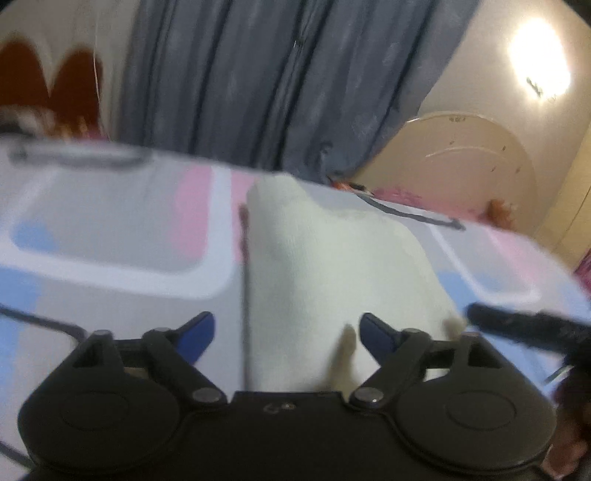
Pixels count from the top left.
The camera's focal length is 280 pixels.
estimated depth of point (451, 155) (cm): 128.2
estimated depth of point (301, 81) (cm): 98.1
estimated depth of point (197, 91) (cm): 92.4
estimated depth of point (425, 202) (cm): 138.5
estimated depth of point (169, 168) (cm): 30.7
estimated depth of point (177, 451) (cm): 4.1
